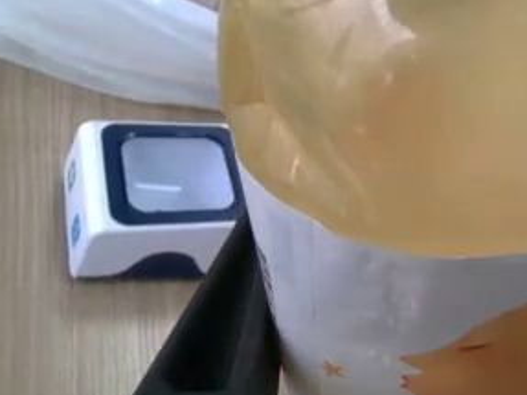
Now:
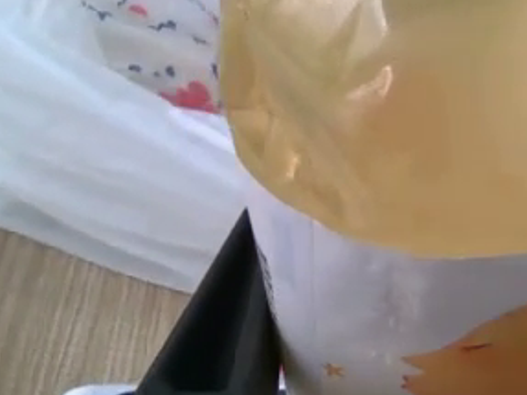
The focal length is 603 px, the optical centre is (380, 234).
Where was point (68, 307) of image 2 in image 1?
[54, 106]
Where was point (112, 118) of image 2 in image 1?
out of view
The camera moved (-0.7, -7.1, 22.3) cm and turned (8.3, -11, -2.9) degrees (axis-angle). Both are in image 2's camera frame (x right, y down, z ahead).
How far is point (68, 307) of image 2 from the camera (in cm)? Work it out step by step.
In image 1: (54, 106)
Lens distortion: small
Corrected for the turn = (54, 106) rotated by (-8.3, 11, 2.9) degrees = (200, 190)
Shift in x = 200 − 68 = 132 px
Pixels from centre = 200 − 380 = -180 px
Depth = (focal length × move right − pixels from centre × move ahead) ÷ shift = (603 × (-0.7) − (-180) × 22.3) ÷ 132 = (-422.1 − (-4014)) ÷ 132 = 3591.9 ÷ 132 = 27.2 cm
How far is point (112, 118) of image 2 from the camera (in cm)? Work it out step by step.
In image 1: out of view, so can't triangulate
Estimated depth ≈ 25.4 cm
